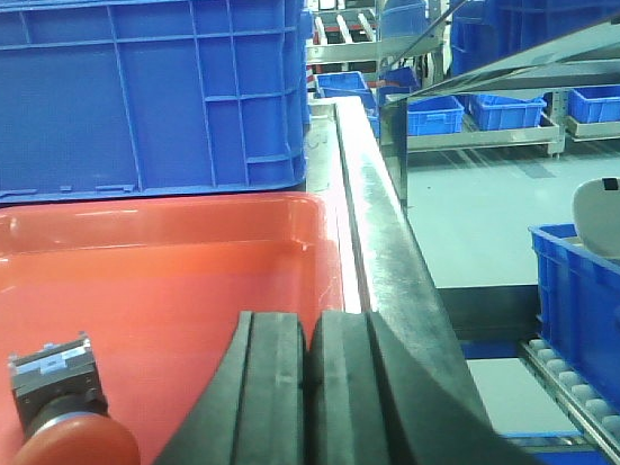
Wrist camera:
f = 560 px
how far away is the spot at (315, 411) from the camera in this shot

Somewhere near 8.3 cm.

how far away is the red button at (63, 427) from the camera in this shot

Somewhere near 17.5 cm.

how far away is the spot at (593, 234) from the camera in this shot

Somewhere near 72.3 cm.

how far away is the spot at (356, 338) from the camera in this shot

Somewhere near 10.0 cm.

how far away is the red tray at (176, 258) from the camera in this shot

Somewhere near 37.4 cm.

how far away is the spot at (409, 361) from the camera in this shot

Somewhere near 9.3 cm.

